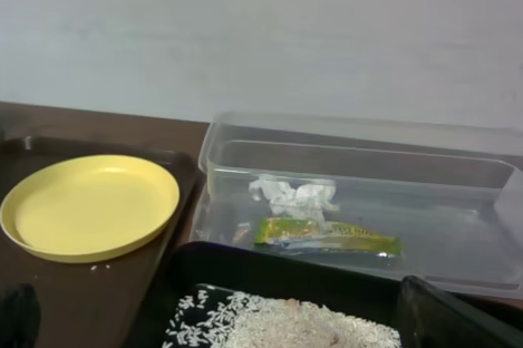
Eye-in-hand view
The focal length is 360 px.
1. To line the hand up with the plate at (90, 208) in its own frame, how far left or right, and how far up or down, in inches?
left by 5.2 in / down by 4.9 in
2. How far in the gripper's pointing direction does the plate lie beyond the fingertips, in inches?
10.9 in
